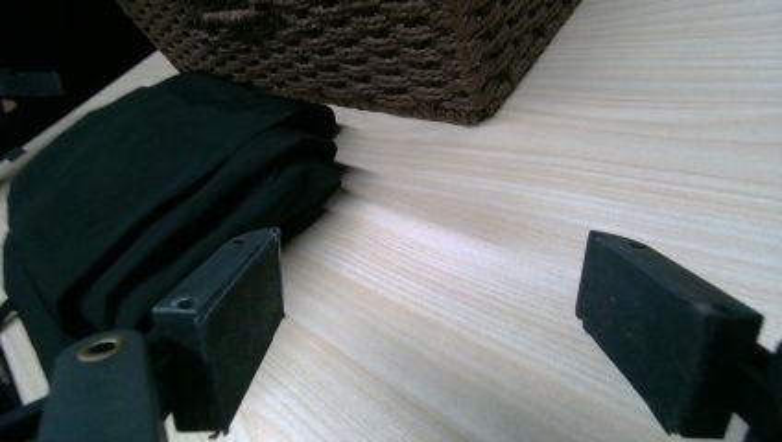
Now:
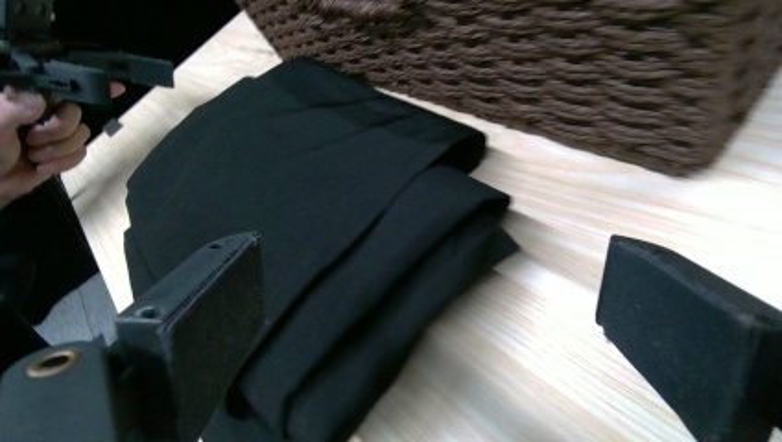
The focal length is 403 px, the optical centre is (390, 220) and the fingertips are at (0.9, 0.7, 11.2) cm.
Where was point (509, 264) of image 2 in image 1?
[342, 204]
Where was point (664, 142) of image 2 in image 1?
[452, 96]
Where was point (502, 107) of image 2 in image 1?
[348, 90]
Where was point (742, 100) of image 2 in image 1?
[498, 60]
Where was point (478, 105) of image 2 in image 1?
[333, 92]
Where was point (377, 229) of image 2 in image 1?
[218, 174]
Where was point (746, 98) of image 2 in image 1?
[501, 60]
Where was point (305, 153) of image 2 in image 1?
[177, 134]
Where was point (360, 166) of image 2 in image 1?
[219, 136]
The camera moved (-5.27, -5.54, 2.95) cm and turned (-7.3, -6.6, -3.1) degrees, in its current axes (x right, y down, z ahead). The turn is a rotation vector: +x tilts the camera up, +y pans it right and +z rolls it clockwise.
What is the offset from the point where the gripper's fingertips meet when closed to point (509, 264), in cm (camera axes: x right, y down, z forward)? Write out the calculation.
Match in image 1: (342, 204)
Lens distortion: small
Without the rotation = (342, 204) rotated by (7.3, 6.6, 3.1) degrees = (391, 151)
Parallax in x = 391 - 509 = -118 px
Pixels from centre = 391 - 390 = 1 px
Depth = (focal length · move right - pixels from centre · move ahead) / parallax = (403 · (-5.27) - 1 · 2.95) / (-118) = (-2123.81 - 2.95) / (-118) = -2126.76 / (-118) = 18.0 cm
Right of the camera = (x - centre x) · depth / focal length = (509 - 390) · 18.0 / 403 = 5.3 cm
Down from the camera = (y - centre y) · depth / focal length = (264 - 220) · 18.0 / 403 = 2.0 cm
From the fingertips = (right, down, depth) - fingertips = (5.3, 2.0, 18.0) - (0.9, 0.7, 11.2) = (4.4, 1.3, 6.8) cm
If I closed now, would that point be between the fingertips? no
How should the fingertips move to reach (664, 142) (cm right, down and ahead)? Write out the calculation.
Match in image 1: (452, 96)
Lens distortion: small
Without the rotation = (452, 96) rotated by (7.3, 6.6, 3.1) degrees = (514, 38)
Parallax in x = 514 - 664 = -150 px
Pixels from centre = 514 - 390 = 124 px
Depth = (focal length · move right - pixels from centre · move ahead) / parallax = (403 · (-5.27) - 124 · 2.95) / (-150) = (-2123.81 - 365.8) / (-150) = -2489.61 / (-150) = 16.6 cm
Right of the camera = (x - centre x) · depth / focal length = (664 - 390) · 16.6 / 403 = 11.3 cm
Down from the camera = (y - centre y) · depth / focal length = (142 - 220) · 16.6 / 403 = -3.2 cm
From the fingertips = (right, down, depth) - fingertips = (11.3, -3.2, 16.6) - (0.9, 0.7, 11.2) = (10.4, -3.9, 5.4) cm
If I closed now, would that point be between the fingertips? no
